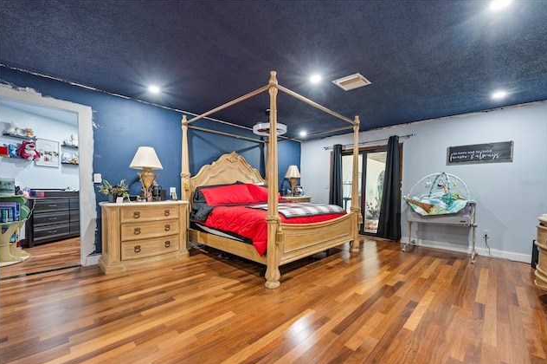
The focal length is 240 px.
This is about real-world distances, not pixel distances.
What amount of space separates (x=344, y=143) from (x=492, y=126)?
2.53m

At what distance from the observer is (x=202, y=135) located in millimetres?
4279

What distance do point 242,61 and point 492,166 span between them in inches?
162

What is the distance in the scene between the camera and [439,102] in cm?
349

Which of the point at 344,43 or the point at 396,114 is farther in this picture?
the point at 396,114

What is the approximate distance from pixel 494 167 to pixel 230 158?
14.4 feet

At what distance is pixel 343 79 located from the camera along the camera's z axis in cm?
273

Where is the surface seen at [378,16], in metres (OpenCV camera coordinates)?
(0.77, -1.21, 1.74)

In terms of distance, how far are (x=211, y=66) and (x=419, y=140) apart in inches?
155

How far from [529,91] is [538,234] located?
2.09m

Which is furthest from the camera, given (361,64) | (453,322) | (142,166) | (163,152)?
(163,152)

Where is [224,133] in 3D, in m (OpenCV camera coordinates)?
(-0.93, -0.93, 4.50)

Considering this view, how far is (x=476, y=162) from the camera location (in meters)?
3.88

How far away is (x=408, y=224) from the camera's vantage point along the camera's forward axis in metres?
4.57

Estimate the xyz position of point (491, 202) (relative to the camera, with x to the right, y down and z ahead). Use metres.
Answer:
(3.44, 0.32, 3.76)

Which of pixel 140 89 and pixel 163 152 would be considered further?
pixel 163 152

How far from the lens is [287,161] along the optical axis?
5.99m

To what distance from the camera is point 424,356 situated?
148cm

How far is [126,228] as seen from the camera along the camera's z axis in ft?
9.50

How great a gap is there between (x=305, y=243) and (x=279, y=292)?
2.53 ft

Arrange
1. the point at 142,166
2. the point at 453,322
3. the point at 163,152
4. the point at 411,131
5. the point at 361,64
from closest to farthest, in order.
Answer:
the point at 453,322, the point at 361,64, the point at 142,166, the point at 163,152, the point at 411,131

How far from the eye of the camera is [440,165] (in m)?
4.24
